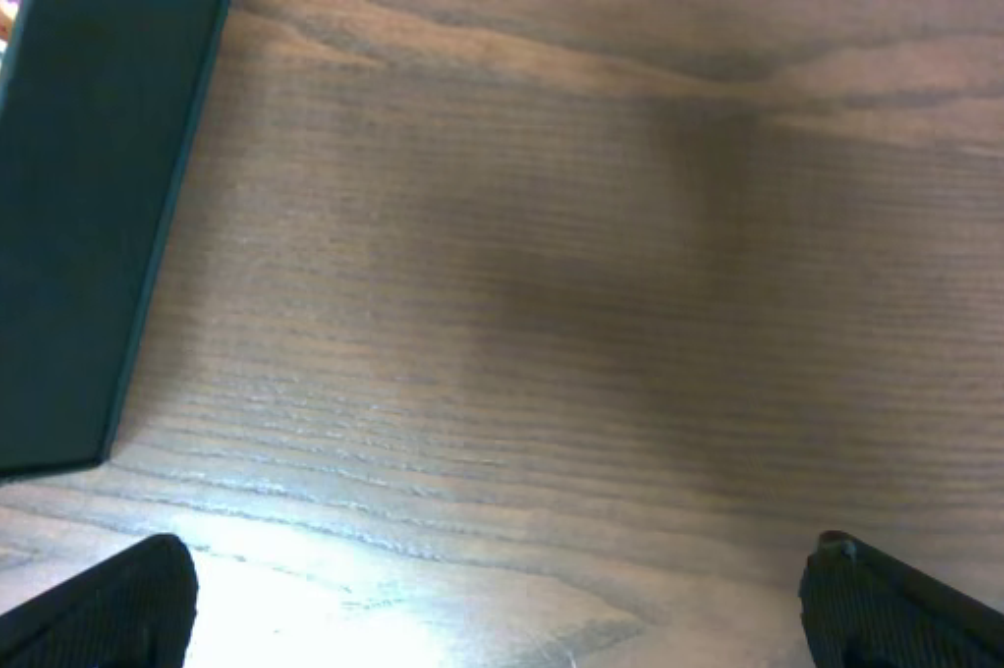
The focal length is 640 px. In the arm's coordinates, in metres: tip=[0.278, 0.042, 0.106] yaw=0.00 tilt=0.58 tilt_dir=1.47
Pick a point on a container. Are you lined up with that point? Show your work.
Container: pixel (61, 236)
Spot straight below the gripper: (468, 508)
Gap right in the picture ≈ -0.109 m
Gap up in the picture ≈ 0.075 m
Picture right, in the arm's axes = (cos(yaw), sin(yaw)) = (cos(0.00), sin(0.00)) = (1.000, 0.000)
Picture up, in the arm's axes = (-sin(yaw), cos(yaw)) = (0.000, 1.000)
Move = gap right × picture right + gap up × picture up = -0.109 × (1.000, 0.000) + 0.075 × (0.000, 1.000) = (-0.109, 0.075) m
Target = tip + move = (0.278, 0.042) + (-0.109, 0.075) = (0.169, 0.117) m
Distance to move = √((-0.109)² + 0.075²) = 0.132 m
Lined up (within 0.02 m)? 0.132 ≥ 0.02, so no
